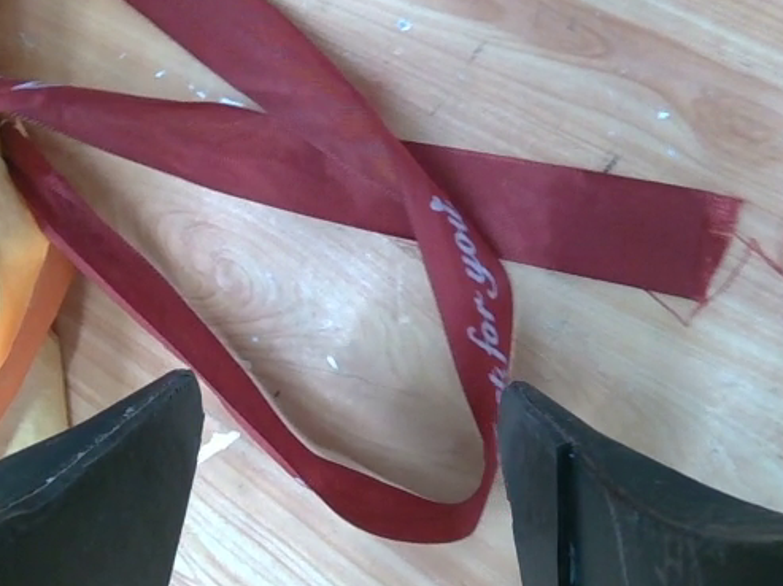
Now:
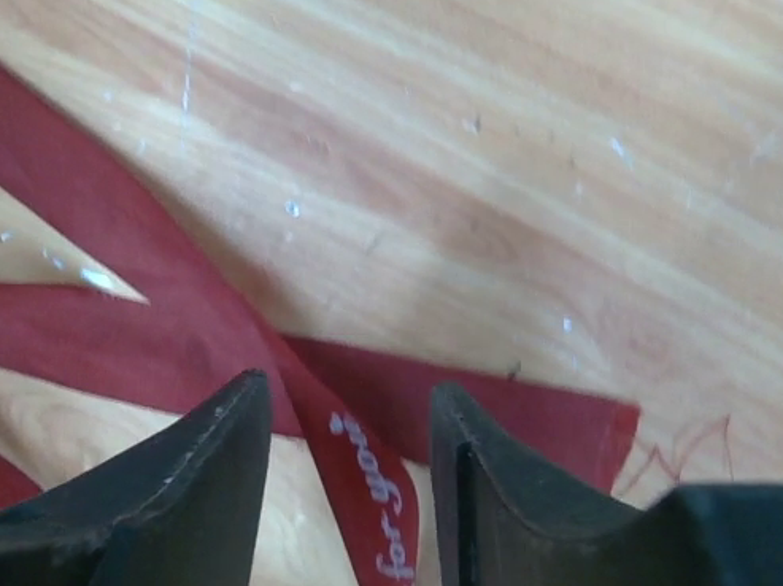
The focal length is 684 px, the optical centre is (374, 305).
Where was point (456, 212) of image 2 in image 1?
[555, 14]
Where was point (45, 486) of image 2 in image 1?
[183, 297]
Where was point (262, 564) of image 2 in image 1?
[368, 366]
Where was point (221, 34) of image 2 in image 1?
out of view
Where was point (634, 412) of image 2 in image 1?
[734, 202]
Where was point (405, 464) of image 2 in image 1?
[503, 263]
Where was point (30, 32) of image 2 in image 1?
out of view
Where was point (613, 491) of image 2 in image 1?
[713, 284]
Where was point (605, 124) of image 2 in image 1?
out of view
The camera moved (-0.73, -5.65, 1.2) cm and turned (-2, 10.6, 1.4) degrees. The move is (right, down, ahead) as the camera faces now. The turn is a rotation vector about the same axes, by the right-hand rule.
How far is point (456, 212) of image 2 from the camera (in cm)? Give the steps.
Match in image 1: (555, 14)
Lens distortion: small
Without the rotation = (555, 14) rotated by (2, -10.6, -1.4) degrees = (419, -8)
Shift in y = -8 − 212 = -220 px
Pixels from centre = -8 − 305 = -313 px
Depth = (focal length × move down − pixels from centre × move ahead) / shift = (684 × (-5.65) − (-313) × 1.2) / (-220) = (-3864.6 − (-375.6)) / (-220) = -3489 / (-220) = 15.9 cm
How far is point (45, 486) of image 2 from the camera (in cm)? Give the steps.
Match in image 1: (183, 297)
Lens distortion: small
Without the rotation = (183, 297) rotated by (2, -10.6, -1.4) degrees = (37, 278)
Shift in y = 278 − 486 = -208 px
Pixels from centre = 278 − 305 = -27 px
Depth = (focal length × move down − pixels from centre × move ahead) / shift = (684 × (-5.65) − (-27) × 1.2) / (-208) = (-3864.6 − (-32.4)) / (-208) = -3832.2 / (-208) = 18.4 cm
